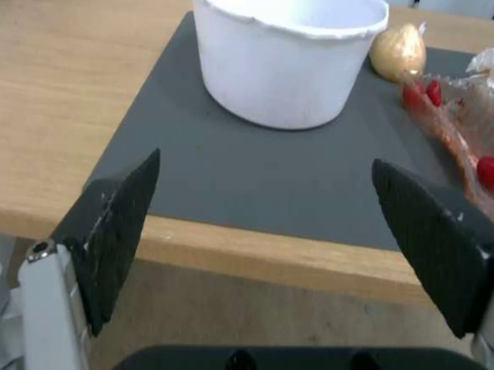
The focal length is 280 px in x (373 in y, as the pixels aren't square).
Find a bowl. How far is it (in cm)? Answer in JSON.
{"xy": [288, 59], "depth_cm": 25.2}
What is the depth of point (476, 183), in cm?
24.9
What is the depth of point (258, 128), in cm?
30.2
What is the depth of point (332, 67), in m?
0.265
